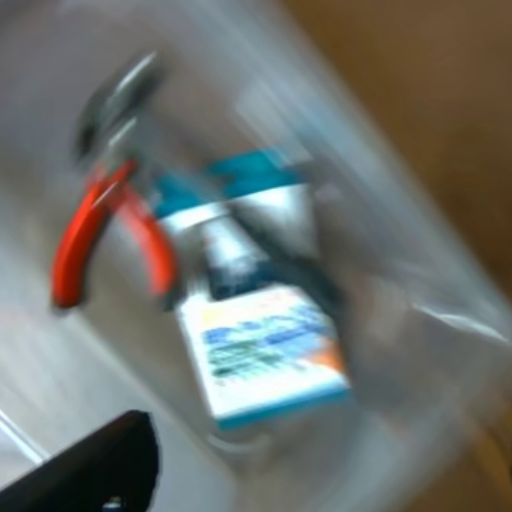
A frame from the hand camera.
**is the pliers more right than the gripper fingers
(yes/no)**
no

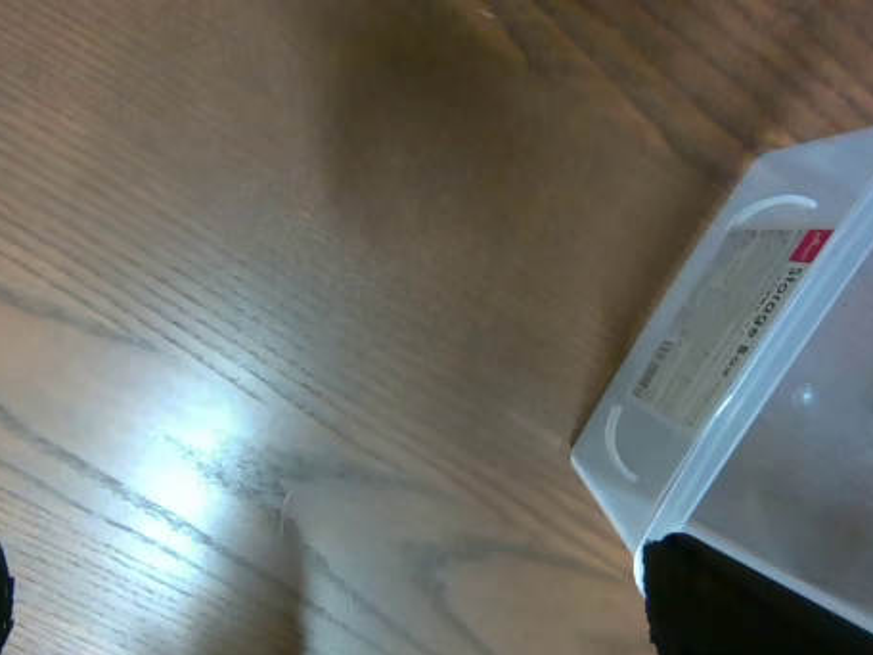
**is the container at (789, 345) more right than the gripper fingers
(yes/no)**
yes

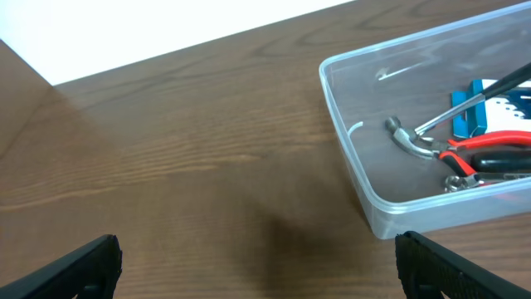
**is the container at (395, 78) more right than the gripper fingers
(yes/no)**
yes

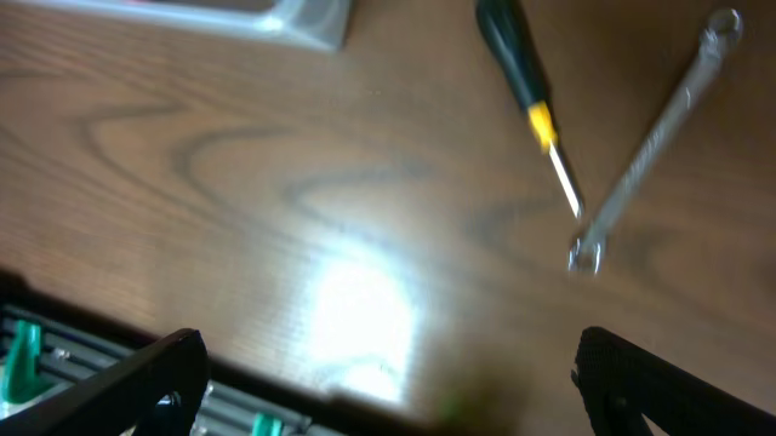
**is the black-handled screwdriver more right than the gripper fingers
(yes/no)**
yes

